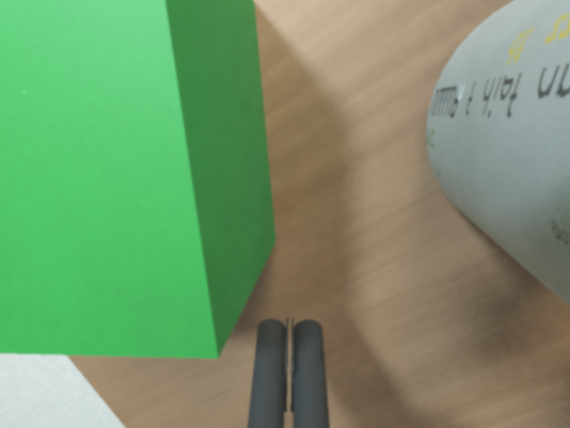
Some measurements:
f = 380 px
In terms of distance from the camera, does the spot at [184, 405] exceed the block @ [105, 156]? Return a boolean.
true
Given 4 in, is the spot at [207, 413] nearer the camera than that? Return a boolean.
false
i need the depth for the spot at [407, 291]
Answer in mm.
141 mm
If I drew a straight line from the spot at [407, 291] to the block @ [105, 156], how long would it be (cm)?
11 cm
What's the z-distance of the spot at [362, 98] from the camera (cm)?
13 cm
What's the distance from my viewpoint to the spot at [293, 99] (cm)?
13 cm
